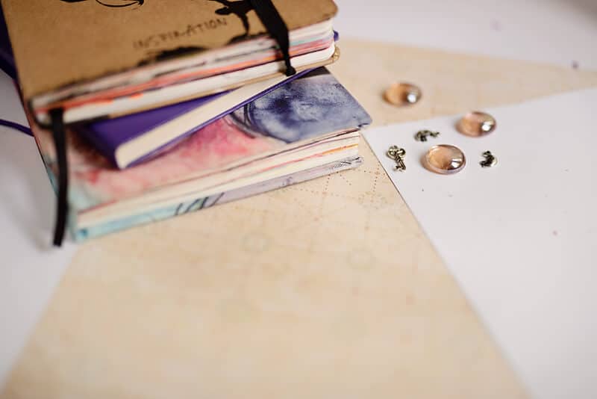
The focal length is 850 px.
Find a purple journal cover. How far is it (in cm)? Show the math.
Position in the image: (148, 122)
Endpoints: (90, 142), (307, 70)
Size in pixels = √((307 - 90)² + (142 - 70)²) = 229 px
Real size ≈ 10.5 cm
Depth = focal length · real size / size in pixels = 850 · 10.5 / 229 = 39.0 cm
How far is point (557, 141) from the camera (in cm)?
47.0
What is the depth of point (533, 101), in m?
0.496
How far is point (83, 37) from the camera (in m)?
0.406
